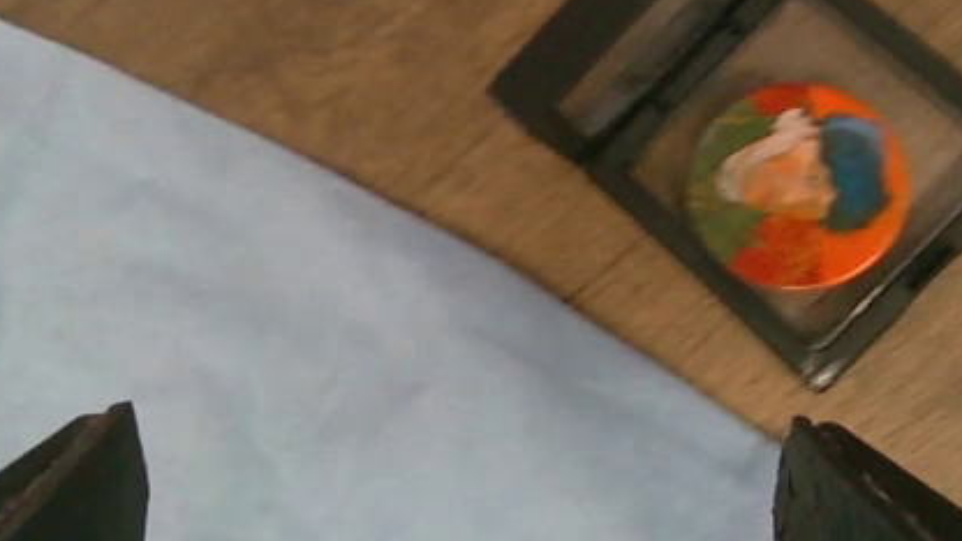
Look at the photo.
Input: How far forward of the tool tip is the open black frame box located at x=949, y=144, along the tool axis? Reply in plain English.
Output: Ignoring sideways offset, the open black frame box located at x=949, y=144 is ahead of the fingertips along the tool axis by 10.0 cm.
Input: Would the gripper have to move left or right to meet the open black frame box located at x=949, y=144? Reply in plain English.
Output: To line up with the open black frame box located at x=949, y=144, the gripper must shift right.
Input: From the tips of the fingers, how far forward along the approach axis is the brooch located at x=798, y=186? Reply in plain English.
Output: Along where the gripper points, the separation between its tips and the brooch located at x=798, y=186 is 10.0 cm.
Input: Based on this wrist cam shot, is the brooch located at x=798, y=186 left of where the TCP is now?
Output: Nope.
